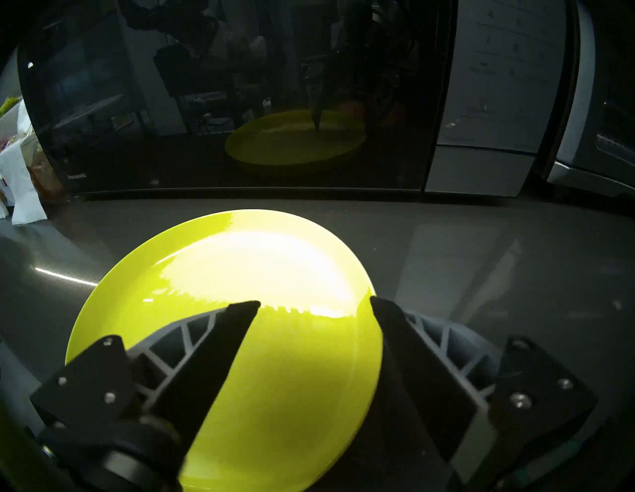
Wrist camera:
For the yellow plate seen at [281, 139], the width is 1.6 inches.
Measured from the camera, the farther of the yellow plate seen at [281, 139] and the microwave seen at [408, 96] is the yellow plate.
